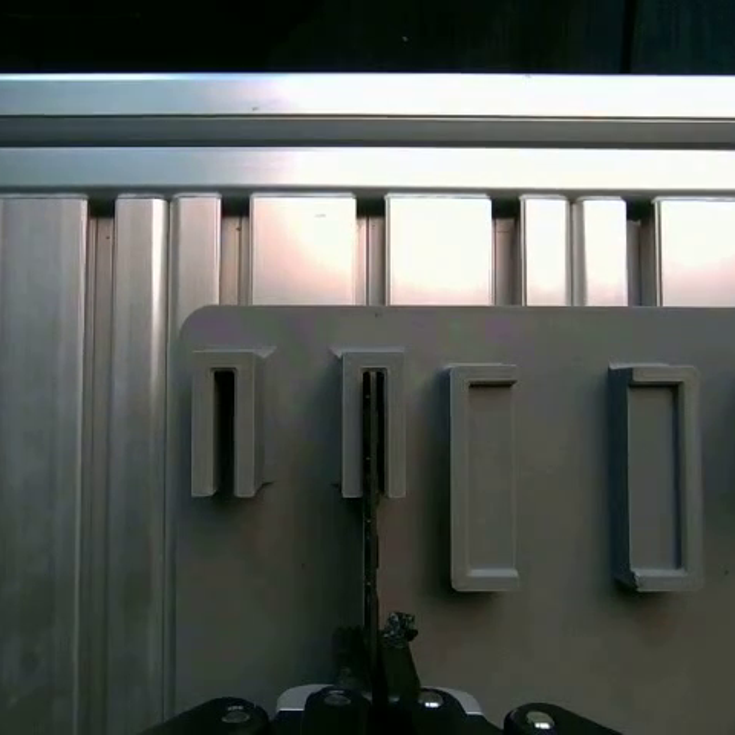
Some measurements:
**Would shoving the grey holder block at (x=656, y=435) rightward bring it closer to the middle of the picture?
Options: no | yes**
no

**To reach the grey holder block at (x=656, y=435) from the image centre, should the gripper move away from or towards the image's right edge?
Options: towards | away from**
towards

